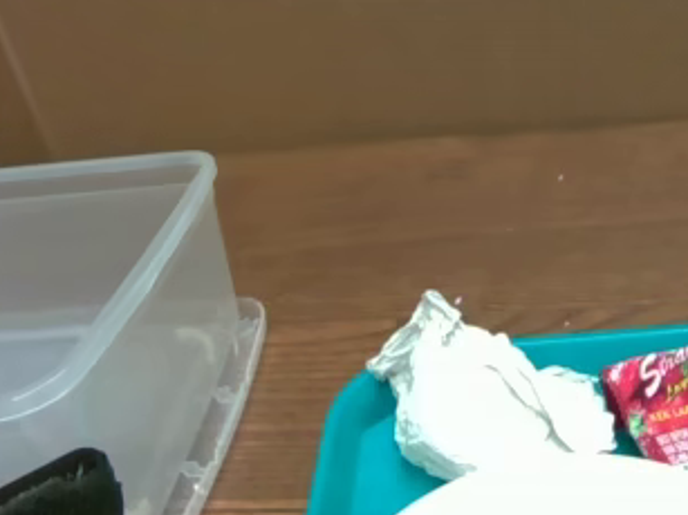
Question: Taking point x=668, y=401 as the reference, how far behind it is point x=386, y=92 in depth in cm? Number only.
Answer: 33

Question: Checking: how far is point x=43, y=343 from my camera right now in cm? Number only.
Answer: 45

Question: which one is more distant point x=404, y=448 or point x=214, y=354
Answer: point x=214, y=354

